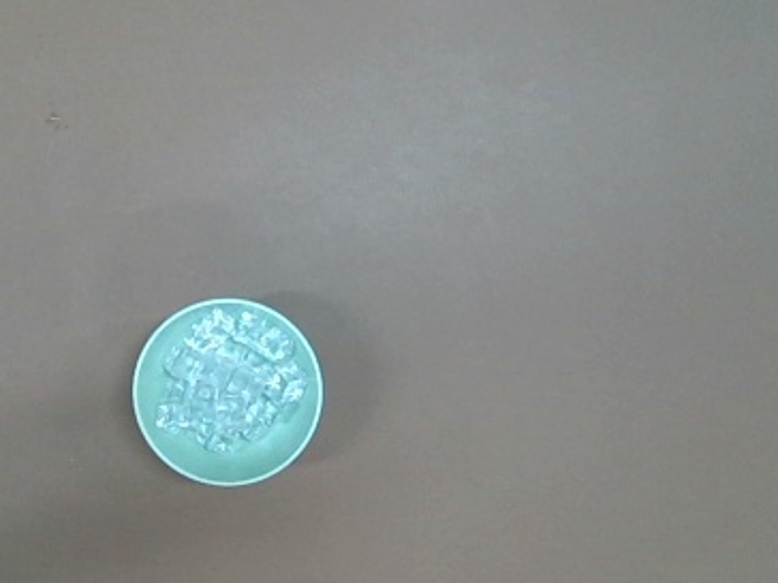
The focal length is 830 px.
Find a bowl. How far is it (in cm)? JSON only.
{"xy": [255, 460], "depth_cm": 61.1}
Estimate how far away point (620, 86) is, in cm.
62.5
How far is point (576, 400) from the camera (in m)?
0.644
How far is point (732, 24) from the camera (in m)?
0.622
